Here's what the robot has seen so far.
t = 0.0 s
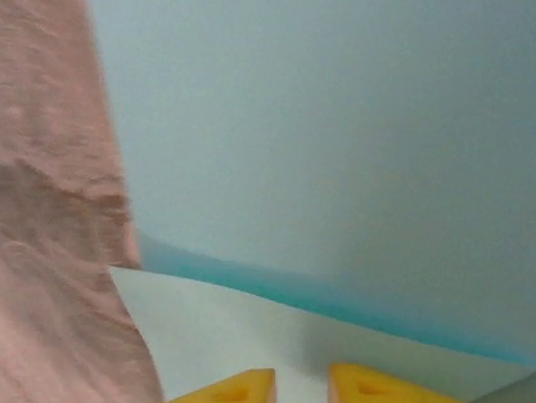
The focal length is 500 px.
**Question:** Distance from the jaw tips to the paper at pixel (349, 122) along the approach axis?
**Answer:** 0.011m more.

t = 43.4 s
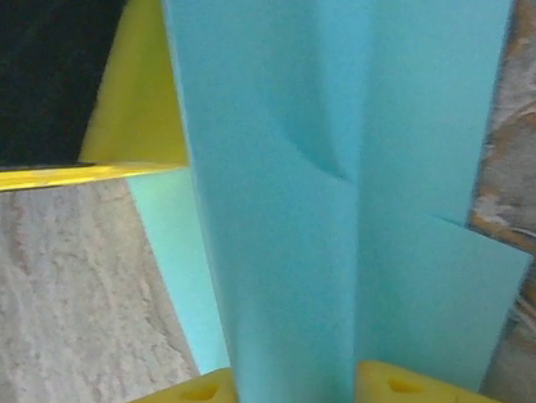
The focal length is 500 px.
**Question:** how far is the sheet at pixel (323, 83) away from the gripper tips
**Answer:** approx 0.061m

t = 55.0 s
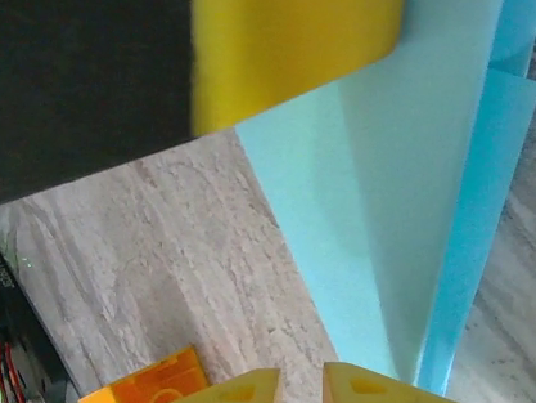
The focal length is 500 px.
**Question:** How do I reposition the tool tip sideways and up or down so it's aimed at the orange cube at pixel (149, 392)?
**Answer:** Translate 0.049m left and 0.054m down.

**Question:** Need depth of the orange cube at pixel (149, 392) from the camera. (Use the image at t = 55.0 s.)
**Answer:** Around 0.163m.

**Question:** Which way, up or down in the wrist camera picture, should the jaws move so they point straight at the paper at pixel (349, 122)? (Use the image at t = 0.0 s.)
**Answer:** Up, in the camera frame.

